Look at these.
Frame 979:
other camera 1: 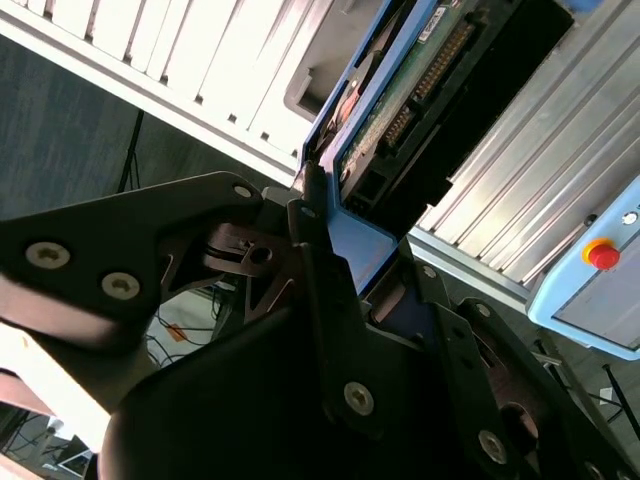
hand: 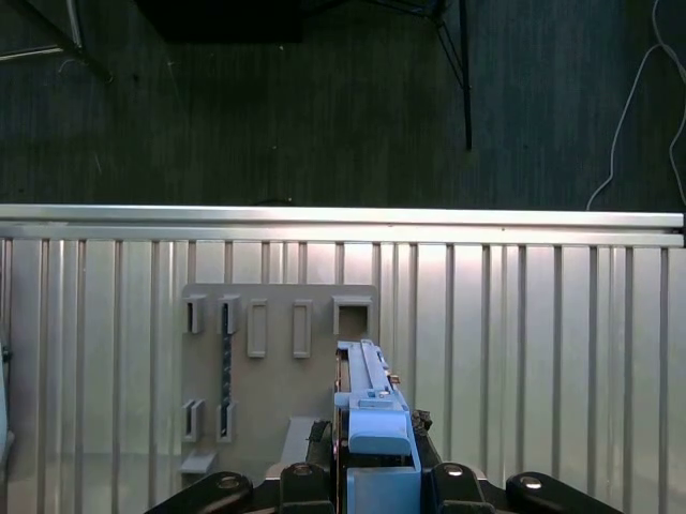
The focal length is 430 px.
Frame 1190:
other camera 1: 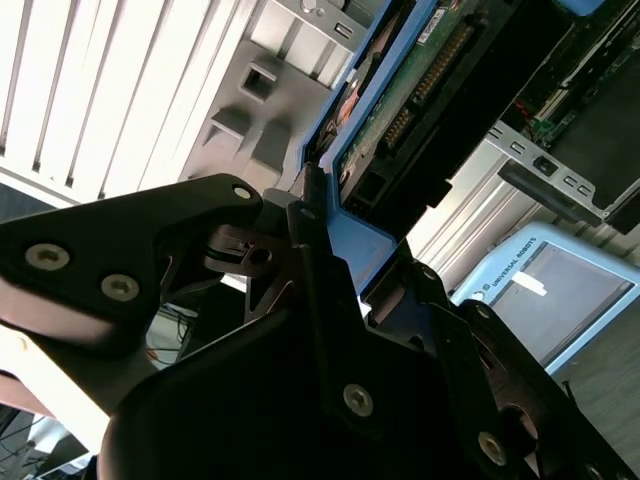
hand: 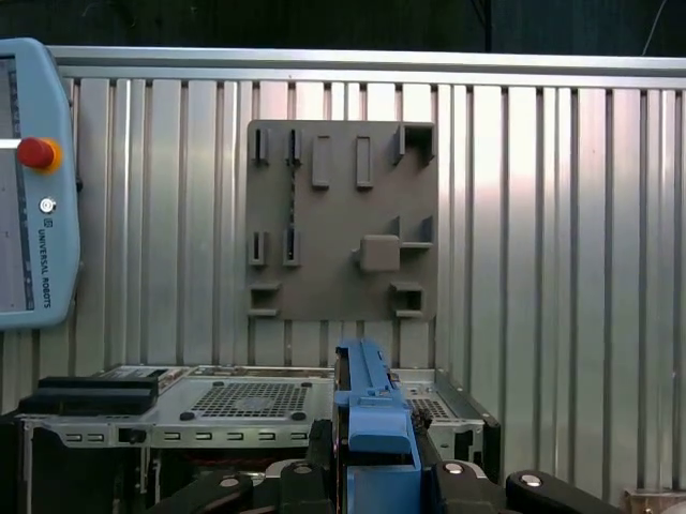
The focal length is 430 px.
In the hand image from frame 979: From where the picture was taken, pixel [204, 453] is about 43.8 cm away.
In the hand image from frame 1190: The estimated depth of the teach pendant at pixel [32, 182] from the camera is 42.2 cm.
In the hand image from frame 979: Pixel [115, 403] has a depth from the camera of 45.0 cm.
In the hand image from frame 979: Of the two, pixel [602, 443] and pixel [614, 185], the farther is pixel [614, 185].
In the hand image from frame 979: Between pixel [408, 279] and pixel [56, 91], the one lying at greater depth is pixel [56, 91].
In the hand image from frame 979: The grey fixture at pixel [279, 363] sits 44.4 cm from the camera.
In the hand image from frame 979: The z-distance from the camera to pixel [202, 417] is 44.0 cm.
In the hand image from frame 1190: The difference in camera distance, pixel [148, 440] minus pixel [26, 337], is -16.8 cm.
